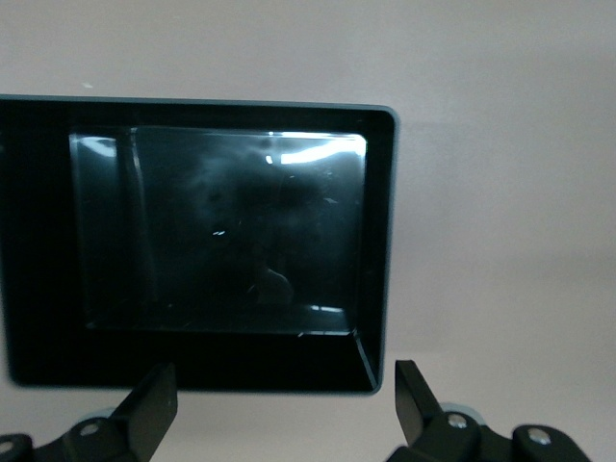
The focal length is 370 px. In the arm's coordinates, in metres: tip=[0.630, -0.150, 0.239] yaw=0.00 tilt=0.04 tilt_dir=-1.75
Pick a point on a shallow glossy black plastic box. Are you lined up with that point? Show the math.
Shallow glossy black plastic box: pixel (206, 236)
Spot straight below the gripper: (299, 254)
Gap right in the image ≈ -0.098 m
Gap up in the image ≈ 0.021 m
Image right, in the arm's axes = (cos(yaw), sin(yaw)) = (cos(0.00), sin(0.00)) = (1.000, 0.000)
Image up, in the arm's axes = (-sin(yaw), cos(yaw)) = (0.000, 1.000)
Move = gap right * image right + gap up * image up = -0.098 * (1.000, 0.000) + 0.021 * (0.000, 1.000) = (-0.098, 0.021) m
Target = tip + move = (0.630, -0.150) + (-0.098, 0.021) = (0.532, -0.129) m
Distance to move = sqrt((-0.098)^2 + 0.021^2) = 0.100 m
Lined up (within 0.02 m)? 0.100 >= 0.02, so no
